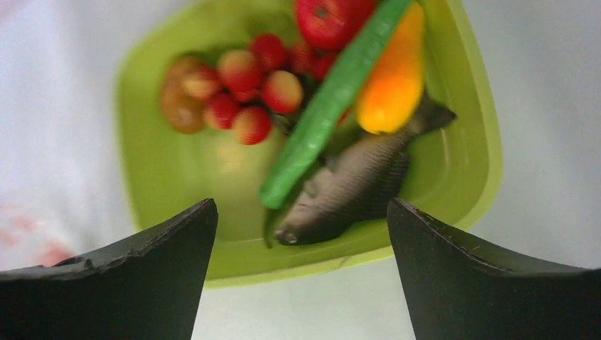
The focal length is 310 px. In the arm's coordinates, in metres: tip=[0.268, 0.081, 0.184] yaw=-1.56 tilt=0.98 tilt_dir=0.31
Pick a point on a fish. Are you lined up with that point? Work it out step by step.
Fish: pixel (345, 196)
Where the gripper would land, going straight down: (364, 195)
Gap right in the image ≈ -0.017 m
Gap up in the image ≈ -0.001 m
Image right, in the arm's axes = (cos(yaw), sin(yaw)) = (cos(-1.56), sin(-1.56)) = (0.011, -1.000)
Image up, in the arm's axes = (-sin(yaw), cos(yaw)) = (1.000, 0.011)
Move = gap right × image right + gap up × image up = -0.017 × (0.011, -1.000) + (-0.001) × (1.000, 0.011) = (-0.001, 0.017) m
Goal = tip + move = (0.268, 0.081) + (-0.001, 0.017) = (0.267, 0.098) m
Distance to move = √((-0.001)² + 0.017²) = 0.017 m
Lined up (within 0.02 m)? 0.017 < 0.02, so yes
